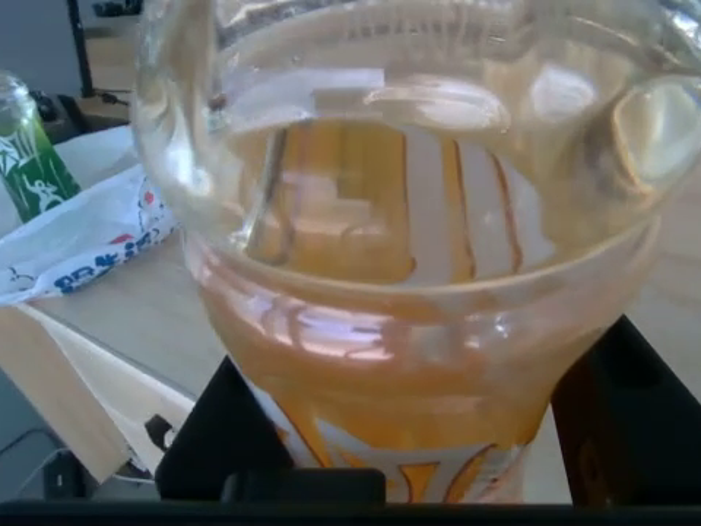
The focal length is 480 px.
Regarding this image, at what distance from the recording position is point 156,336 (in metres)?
0.39

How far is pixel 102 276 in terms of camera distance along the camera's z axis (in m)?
0.48

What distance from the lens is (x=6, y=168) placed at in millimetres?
496

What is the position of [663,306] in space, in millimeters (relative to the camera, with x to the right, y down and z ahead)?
(212, 29, 307)

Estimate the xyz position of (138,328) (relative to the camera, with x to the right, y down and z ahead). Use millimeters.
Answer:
(-169, 53, 406)

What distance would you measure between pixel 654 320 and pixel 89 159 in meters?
0.61

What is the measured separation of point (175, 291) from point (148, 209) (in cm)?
9.8

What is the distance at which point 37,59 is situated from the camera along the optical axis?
32.11 inches

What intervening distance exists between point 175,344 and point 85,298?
0.13m

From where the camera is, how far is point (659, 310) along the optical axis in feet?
1.00

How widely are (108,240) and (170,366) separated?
0.555ft

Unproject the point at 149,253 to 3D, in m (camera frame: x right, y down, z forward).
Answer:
(-0.197, -0.009, 0.499)

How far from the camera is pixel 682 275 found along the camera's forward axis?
1.079 ft

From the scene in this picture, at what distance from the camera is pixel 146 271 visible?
47.4cm

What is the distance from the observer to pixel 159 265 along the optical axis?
1.566 ft

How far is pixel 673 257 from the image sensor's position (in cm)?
34.7
